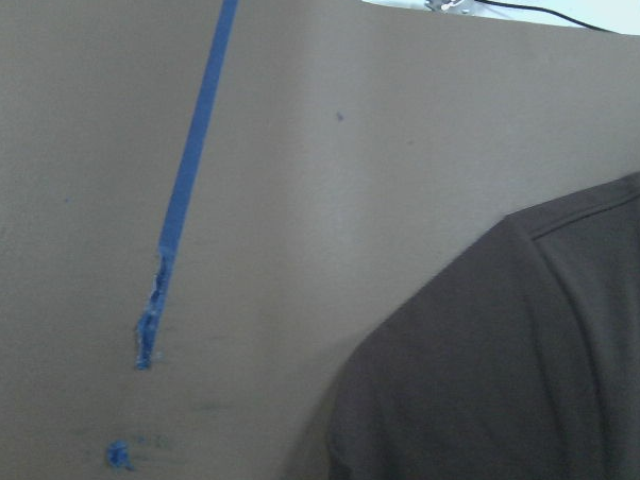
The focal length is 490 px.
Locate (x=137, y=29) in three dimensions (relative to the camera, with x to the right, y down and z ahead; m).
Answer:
(-0.115, -0.133, 0.314)

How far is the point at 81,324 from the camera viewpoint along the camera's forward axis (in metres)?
0.222

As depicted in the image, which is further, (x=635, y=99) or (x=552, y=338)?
(x=635, y=99)

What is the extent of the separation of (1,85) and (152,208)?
0.414ft

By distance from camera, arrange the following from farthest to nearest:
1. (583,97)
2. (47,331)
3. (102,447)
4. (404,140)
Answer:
(583,97), (404,140), (47,331), (102,447)

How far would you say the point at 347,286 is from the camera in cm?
24.0

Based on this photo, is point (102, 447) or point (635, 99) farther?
point (635, 99)

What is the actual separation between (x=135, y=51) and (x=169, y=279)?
15.7 cm

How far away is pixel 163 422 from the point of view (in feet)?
0.674

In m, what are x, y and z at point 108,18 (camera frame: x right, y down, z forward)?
(-0.134, -0.141, 0.317)

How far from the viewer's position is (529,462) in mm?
207

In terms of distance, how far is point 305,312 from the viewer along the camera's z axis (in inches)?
9.15

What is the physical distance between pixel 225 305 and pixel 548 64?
0.852ft

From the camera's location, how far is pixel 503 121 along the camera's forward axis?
29.8cm

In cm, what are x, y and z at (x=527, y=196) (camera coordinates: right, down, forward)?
(11.5, -2.4, 27.3)

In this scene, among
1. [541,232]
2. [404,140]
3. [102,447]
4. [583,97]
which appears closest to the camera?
[102,447]

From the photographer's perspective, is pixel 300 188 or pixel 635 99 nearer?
pixel 300 188

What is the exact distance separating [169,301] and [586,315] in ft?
0.660

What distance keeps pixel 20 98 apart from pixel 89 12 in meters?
0.078

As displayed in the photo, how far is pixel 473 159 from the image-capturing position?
283mm

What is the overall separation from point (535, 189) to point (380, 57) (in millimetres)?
127

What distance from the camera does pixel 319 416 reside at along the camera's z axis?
21.1 cm

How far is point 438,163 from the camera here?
0.280 metres
